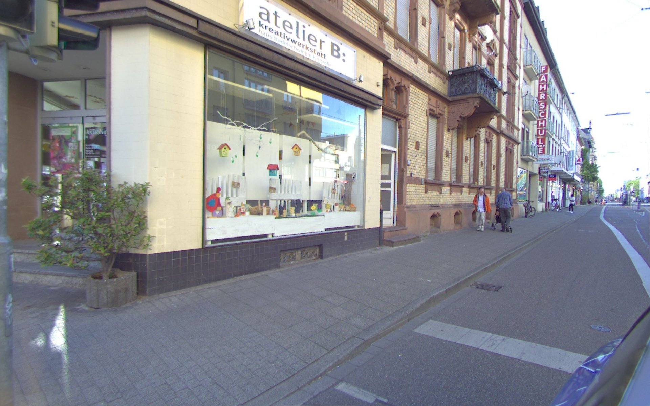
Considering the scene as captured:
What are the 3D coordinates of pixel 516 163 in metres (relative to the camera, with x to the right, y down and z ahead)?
(11.67, -2.03, 20.07)

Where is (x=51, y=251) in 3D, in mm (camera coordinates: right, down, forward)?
(-2862, 536, 3571)

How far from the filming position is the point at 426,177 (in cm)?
1067

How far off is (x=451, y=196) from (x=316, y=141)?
709 cm

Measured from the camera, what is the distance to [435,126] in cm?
1164

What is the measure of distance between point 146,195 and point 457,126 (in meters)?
12.2

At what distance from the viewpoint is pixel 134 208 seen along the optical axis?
13.6 ft

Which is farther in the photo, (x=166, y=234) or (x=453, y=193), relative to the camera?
(x=453, y=193)

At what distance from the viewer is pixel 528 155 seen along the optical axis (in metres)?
22.1

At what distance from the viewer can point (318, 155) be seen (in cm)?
752

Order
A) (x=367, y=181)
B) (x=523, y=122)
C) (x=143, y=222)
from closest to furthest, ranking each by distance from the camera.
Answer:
(x=143, y=222)
(x=367, y=181)
(x=523, y=122)

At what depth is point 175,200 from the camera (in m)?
4.38

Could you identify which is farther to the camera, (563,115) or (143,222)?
(563,115)

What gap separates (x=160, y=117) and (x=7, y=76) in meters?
2.20

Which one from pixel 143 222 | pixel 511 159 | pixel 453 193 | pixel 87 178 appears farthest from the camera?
pixel 511 159

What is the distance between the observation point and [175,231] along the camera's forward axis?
4390mm

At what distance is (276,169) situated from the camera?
663 cm

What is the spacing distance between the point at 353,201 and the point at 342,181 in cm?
55

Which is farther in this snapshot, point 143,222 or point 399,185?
point 399,185

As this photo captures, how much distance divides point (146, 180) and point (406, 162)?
23.6ft

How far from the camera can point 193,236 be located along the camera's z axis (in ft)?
15.0

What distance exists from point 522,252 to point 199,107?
922cm

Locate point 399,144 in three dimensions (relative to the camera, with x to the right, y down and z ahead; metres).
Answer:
(2.28, -1.50, 9.65)
